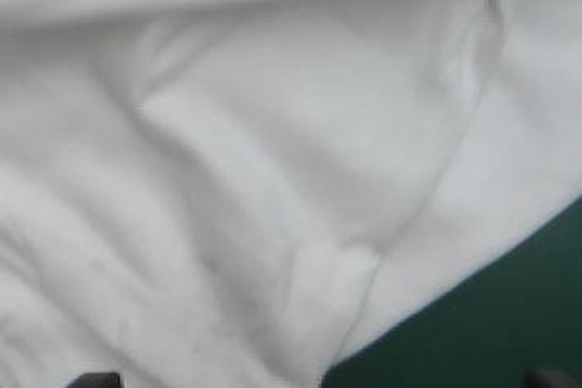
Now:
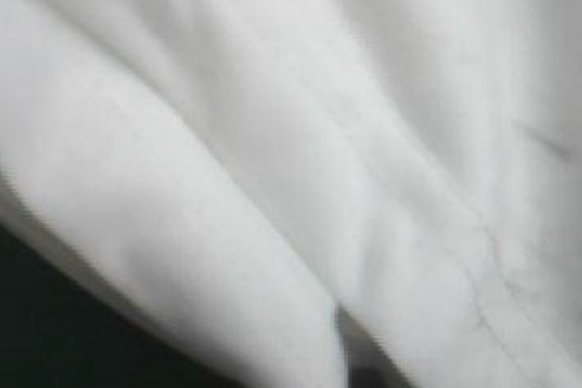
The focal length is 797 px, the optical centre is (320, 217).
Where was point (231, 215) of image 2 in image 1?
[136, 316]
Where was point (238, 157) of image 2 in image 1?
[133, 289]
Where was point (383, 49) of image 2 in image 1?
[185, 220]
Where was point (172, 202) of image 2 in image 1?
[106, 318]
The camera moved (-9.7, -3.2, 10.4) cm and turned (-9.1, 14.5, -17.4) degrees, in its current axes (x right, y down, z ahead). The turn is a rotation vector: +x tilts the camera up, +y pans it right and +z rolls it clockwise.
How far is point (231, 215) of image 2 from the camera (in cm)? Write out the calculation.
Same point in image 1: (136, 316)
Lens distortion: small
With the camera's turn undone = (136, 316) rotated by (9.1, -14.5, 17.4) degrees = (-96, 96)
Disparity in x = -96 - 231 = -327 px
Pixels from centre = -96 - 320 = -416 px
Depth = (focal length * move right - pixels from centre * move ahead) / disparity = (797 * (-9.7) - (-416) * 10.4) / (-327) = (-7730.9 - (-4326.4)) / (-327) = -3404.5 / (-327) = 10.4 cm
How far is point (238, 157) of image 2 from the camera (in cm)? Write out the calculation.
Same point in image 1: (133, 289)
Lens distortion: small
With the camera's turn undone = (133, 289) rotated by (9.1, -14.5, 17.4) degrees = (-92, 66)
Disparity in x = -92 - 238 = -330 px
Pixels from centre = -92 - 320 = -412 px
Depth = (focal length * move right - pixels from centre * move ahead) / disparity = (797 * (-9.7) - (-412) * 10.4) / (-330) = (-7730.9 - (-4284.8)) / (-330) = -3446.1 / (-330) = 10.4 cm
